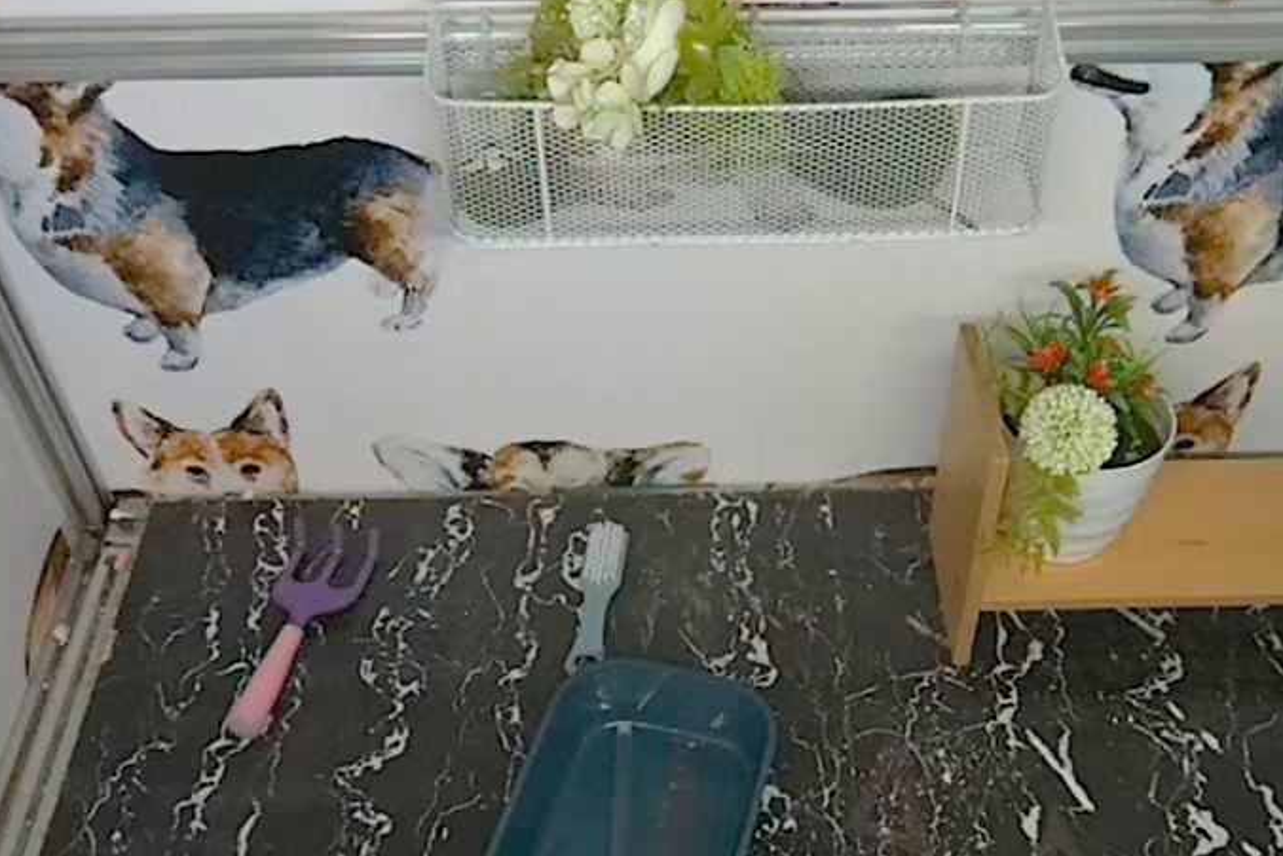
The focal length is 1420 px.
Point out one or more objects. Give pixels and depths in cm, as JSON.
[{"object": "purple pink toy fork", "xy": [308, 595], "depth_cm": 117.5}, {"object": "teal plastic storage box", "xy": [629, 815], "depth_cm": 102.9}, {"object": "potted flower white pot", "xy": [1086, 407], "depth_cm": 96.1}]
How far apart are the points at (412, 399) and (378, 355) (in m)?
0.047
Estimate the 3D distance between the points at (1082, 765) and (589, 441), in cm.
50.4
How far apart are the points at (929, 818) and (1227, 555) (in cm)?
31.6
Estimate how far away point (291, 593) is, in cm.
117.4
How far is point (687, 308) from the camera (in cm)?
112.5
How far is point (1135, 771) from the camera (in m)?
1.059
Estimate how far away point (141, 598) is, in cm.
117.7
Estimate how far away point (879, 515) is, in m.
1.233
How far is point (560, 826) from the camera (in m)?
1.014
